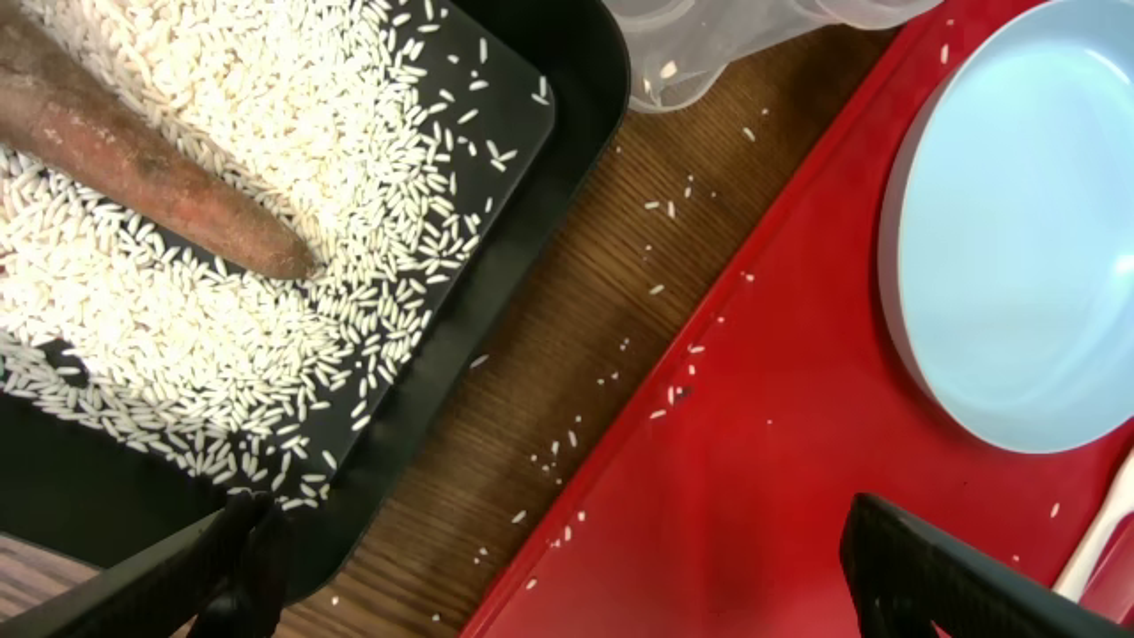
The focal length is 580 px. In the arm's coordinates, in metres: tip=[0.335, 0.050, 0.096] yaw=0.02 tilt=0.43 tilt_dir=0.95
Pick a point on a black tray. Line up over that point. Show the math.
Black tray: at (96, 502)
Going straight down, the gripper lands at: (481, 383)
Offset right in the picture: about -0.106 m
Offset up in the picture: about -0.023 m
Picture right, in the arm's axes = (cos(yaw), sin(yaw)) = (cos(0.02), sin(0.02)) = (1.000, 0.020)
Picture up, in the arm's axes = (-sin(yaw), cos(yaw)) = (-0.020, 1.000)
Move = offset right * picture right + offset up * picture up = -0.106 * (1.000, 0.020) + (-0.023) * (-0.020, 1.000) = (-0.106, -0.025) m
New position = tip + move = (0.335, 0.050) + (-0.106, -0.025) = (0.229, 0.025) m
Length of the move = sqrt((-0.106)^2 + (-0.025)^2) = 0.109 m
Lined up already (within 0.02 m)? 0.109 >= 0.02, so no
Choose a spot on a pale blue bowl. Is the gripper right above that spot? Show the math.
Pale blue bowl: at (1005, 293)
Going straight down, the gripper lands at: (481, 383)
Offset right in the picture: about 0.231 m
Offset up in the picture: about 0.029 m
Picture right, in the arm's axes = (cos(yaw), sin(yaw)) = (cos(0.02), sin(0.02)) = (1.000, 0.020)
Picture up, in the arm's axes = (-sin(yaw), cos(yaw)) = (-0.020, 1.000)
Move = offset right * picture right + offset up * picture up = 0.231 * (1.000, 0.020) + 0.029 * (-0.020, 1.000) = (0.230, 0.034) m
New position = tip + move = (0.335, 0.050) + (0.230, 0.034) = (0.565, 0.084) m
Length of the move = sqrt(0.230^2 + 0.034^2) = 0.232 m
Lined up (within 0.02 m)? 0.232 >= 0.02, so no
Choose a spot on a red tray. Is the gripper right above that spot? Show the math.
Red tray: at (714, 486)
Going straight down, the gripper lands at: (481, 383)
Offset right in the picture: about 0.091 m
Offset up in the picture: about -0.046 m
Picture right, in the arm's axes = (cos(yaw), sin(yaw)) = (cos(0.02), sin(0.02)) = (1.000, 0.020)
Picture up, in the arm's axes = (-sin(yaw), cos(yaw)) = (-0.020, 1.000)
Move = offset right * picture right + offset up * picture up = 0.091 * (1.000, 0.020) + (-0.046) * (-0.020, 1.000) = (0.092, -0.044) m
New position = tip + move = (0.335, 0.050) + (0.092, -0.044) = (0.427, 0.006) m
Length of the move = sqrt(0.092^2 + (-0.044)^2) = 0.102 m
Lined up (within 0.02 m)? 0.102 >= 0.02, so no
